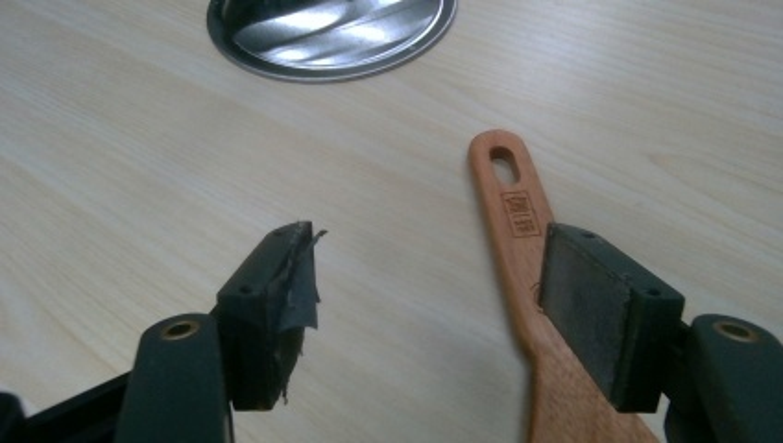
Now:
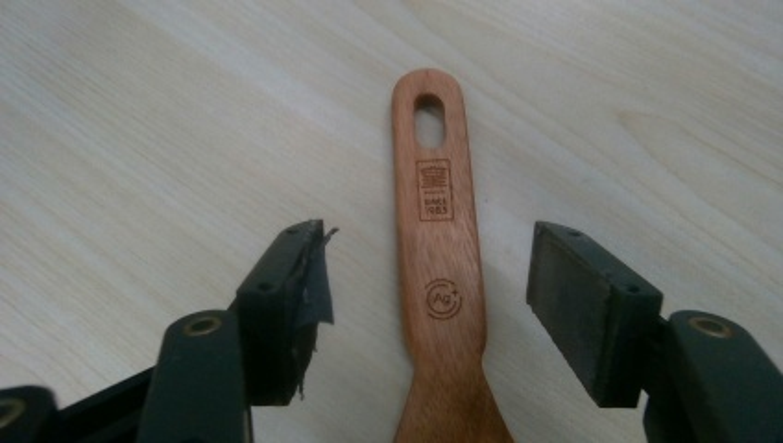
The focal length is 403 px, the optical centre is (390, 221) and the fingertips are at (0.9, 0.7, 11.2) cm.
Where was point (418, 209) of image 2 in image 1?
[510, 229]
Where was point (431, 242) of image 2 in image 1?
[527, 253]
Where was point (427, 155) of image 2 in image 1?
[509, 189]
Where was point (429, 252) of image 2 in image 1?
[527, 261]
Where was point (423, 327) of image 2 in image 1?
[536, 322]
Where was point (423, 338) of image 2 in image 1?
[538, 331]
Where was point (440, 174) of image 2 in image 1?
[522, 202]
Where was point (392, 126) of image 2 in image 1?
[472, 171]
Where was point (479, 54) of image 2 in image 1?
[529, 120]
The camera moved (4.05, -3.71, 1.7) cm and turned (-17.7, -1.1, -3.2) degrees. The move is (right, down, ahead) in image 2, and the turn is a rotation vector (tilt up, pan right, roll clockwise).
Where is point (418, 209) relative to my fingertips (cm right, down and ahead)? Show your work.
Same point in image 1: (510, 229)
Lens distortion: small
Corrected for the turn = (510, 229) rotated by (17.7, 1.1, 3.2) degrees = (527, 108)
Shift in x = 527 − 418 = 109 px
Pixels from centre = 527 − 390 = 137 px
Depth = (focal length × move right − pixels from centre × move ahead) / shift = (403 × 4.05 − 137 × 1.7) / 109 = (1632.15 − 232.9) / 109 = 1399.25 / 109 = 12.8 cm
Right of the camera = (x − centre x) × depth / focal length = (418 − 390) × 12.8 / 403 = 0.9 cm
Down from the camera = (y − centre y) × depth / focal length = (209 − 221) × 12.8 / 403 = -0.4 cm
From the fingertips = (right, down, depth) − fingertips = (0.9, -0.4, 12.8) − (0.9, 0.7, 11.2) = (0.0, -1.1, 1.6) cm
Between the fingers? no
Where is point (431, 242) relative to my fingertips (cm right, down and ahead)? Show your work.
Same point in image 1: (527, 253)
Lens distortion: small
Corrected for the turn = (527, 253) rotated by (17.7, 1.1, 3.2) degrees = (540, 135)
Shift in x = 540 − 431 = 109 px
Pixels from centre = 540 − 390 = 150 px
Depth = (focal length × move right − pixels from centre × move ahead) / shift = (403 × 4.05 − 150 × 1.7) / 109 = (1632.15 − 255) / 109 = 1377.15 / 109 = 12.6 cm
Right of the camera = (x − centre x) × depth / focal length = (431 − 390) × 12.6 / 403 = 1.3 cm
Down from the camera = (y − centre y) × depth / focal length = (242 − 221) × 12.6 / 403 = 0.7 cm
From the fingertips = (right, down, depth) − fingertips = (1.3, 0.7, 12.6) − (0.9, 0.7, 11.2) = (0.4, 0.0, 1.4) cm
Between the fingers? maybe
